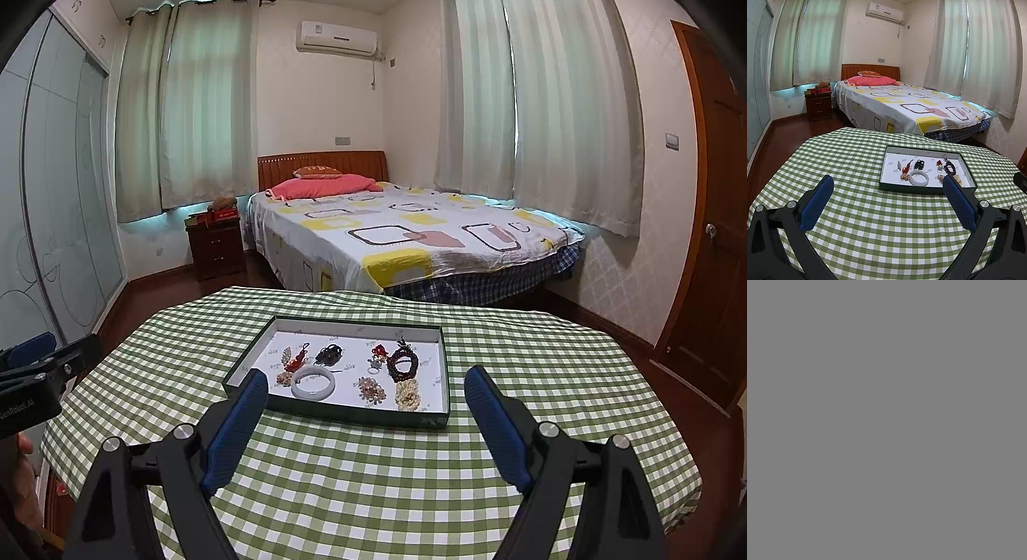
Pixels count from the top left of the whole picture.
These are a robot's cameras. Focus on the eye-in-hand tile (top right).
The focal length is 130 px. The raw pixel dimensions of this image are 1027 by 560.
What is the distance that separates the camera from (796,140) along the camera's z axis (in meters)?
1.49

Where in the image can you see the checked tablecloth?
(866,215)

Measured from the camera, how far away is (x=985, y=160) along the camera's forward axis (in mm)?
544

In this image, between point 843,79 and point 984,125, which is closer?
point 984,125

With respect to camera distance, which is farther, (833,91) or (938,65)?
(833,91)

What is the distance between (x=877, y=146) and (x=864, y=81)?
1.81 m

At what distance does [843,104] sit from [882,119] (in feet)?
3.52

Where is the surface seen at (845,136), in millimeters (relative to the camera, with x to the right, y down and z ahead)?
(-208, -17, 650)

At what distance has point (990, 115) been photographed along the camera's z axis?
1408 mm

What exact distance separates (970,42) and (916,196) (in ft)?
7.04

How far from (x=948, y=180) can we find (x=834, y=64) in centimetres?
253.6

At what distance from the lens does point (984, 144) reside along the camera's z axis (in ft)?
5.22

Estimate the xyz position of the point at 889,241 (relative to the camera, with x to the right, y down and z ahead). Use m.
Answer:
(0.005, 0.234, 0.241)

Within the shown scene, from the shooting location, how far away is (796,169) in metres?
0.40

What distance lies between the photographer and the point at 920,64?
2282 millimetres

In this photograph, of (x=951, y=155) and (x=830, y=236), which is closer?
(x=830, y=236)

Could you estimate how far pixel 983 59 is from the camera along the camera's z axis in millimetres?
1198

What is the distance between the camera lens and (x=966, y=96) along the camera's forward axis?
165.0 cm
